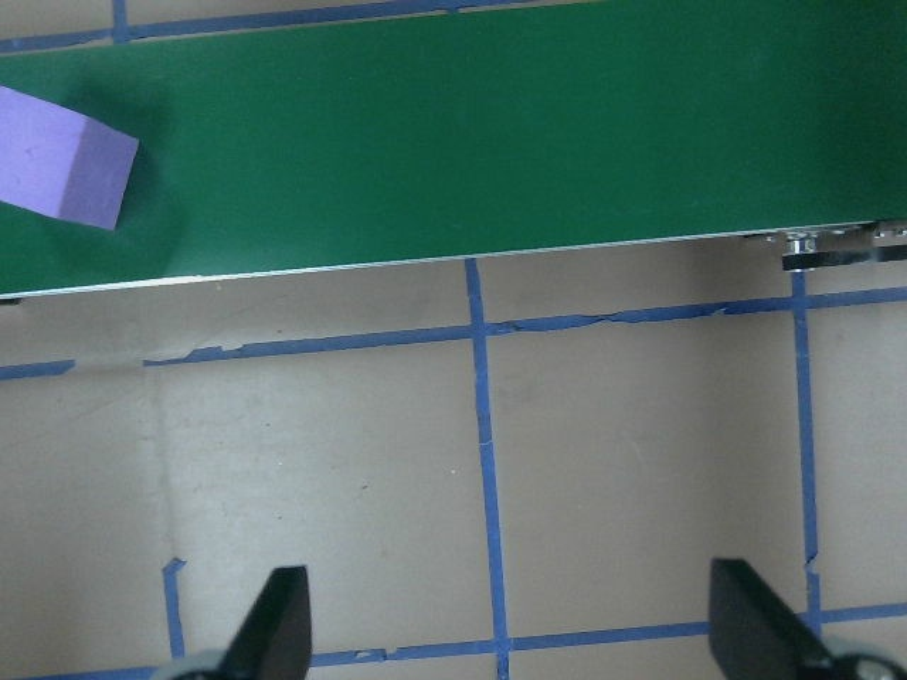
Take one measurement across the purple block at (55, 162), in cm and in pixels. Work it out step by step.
Real size ≈ 6.0 cm
Opposite edges: (39, 213), (72, 112)
Size in the image = √((72 − 39)² + (213 − 112)²) = 106 px
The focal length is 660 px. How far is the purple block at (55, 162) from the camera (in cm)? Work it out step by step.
Distance from the camera = focal length × real size ÷ size in the image = 660 × 6.0 ÷ 106 = 37.4 cm
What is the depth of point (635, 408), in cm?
49.2
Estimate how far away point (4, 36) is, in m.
0.48
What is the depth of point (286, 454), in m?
0.49
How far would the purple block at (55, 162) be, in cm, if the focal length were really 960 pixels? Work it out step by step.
Distance from the camera = focal length × real size ÷ size in the image = 960 × 6.0 ÷ 106 = 54.3 cm
